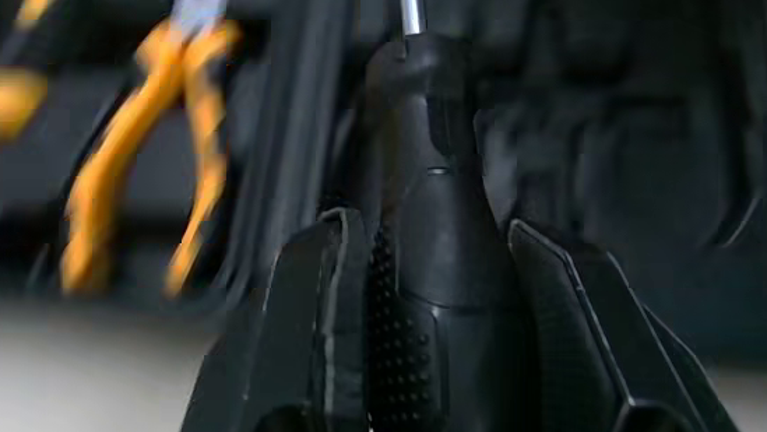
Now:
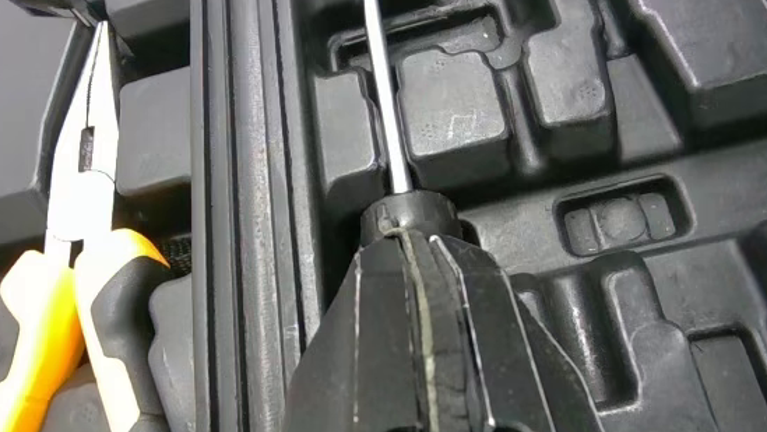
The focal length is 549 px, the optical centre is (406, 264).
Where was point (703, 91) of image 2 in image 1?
[575, 44]
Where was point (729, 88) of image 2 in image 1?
[589, 46]
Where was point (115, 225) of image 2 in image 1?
[218, 27]
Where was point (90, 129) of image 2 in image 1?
out of view
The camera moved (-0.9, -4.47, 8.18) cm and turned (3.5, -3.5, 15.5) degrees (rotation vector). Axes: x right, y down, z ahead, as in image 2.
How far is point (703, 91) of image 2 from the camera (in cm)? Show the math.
Match in image 1: (575, 44)
Lens distortion: small
Without the rotation = (575, 44) rotated by (-3.5, 3.5, -15.5) degrees = (547, 37)
Parallax in x = 547 - 703 = -156 px
Pixels from centre = 547 - 406 = 141 px
Depth = (focal length × move right - pixels from centre × move ahead) / parallax = (549 × (-0.9) - 141 × 8.18) / (-156) = (-494.1 - 1153.38) / (-156) = -1647.48 / (-156) = 10.6 cm
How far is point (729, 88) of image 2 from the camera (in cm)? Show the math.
Match in image 1: (589, 46)
Lens distortion: small
Without the rotation = (589, 46) rotated by (-3.5, 3.5, -15.5) degrees = (561, 35)
Parallax in x = 561 - 729 = -168 px
Pixels from centre = 561 - 406 = 155 px
Depth = (focal length × move right - pixels from centre × move ahead) / parallax = (549 × (-0.9) - 155 × 8.18) / (-168) = (-494.1 - 1267.9) / (-168) = -1762 / (-168) = 10.5 cm
